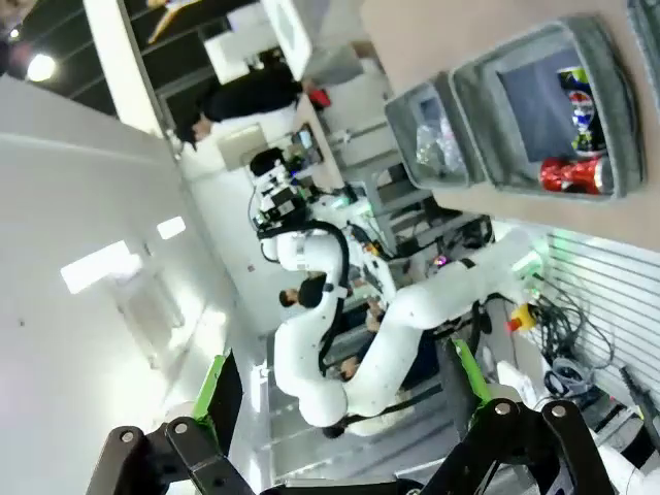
(1) Could you estimate how far the spot at (501, 250) is from the camera?
Solution: About 2.9 feet.
(2) Could you estimate how far the spot at (136, 202) is from the camera?
Solution: About 12.3 feet.
(3) Could you estimate how far the spot at (592, 20) is from the camera?
Solution: About 1.0 feet.
(4) Could you estimate how far the spot at (108, 125) is from the camera?
Solution: About 12.2 feet.
(5) Could you estimate how far the spot at (405, 345) is from the camera?
Solution: About 2.9 feet.
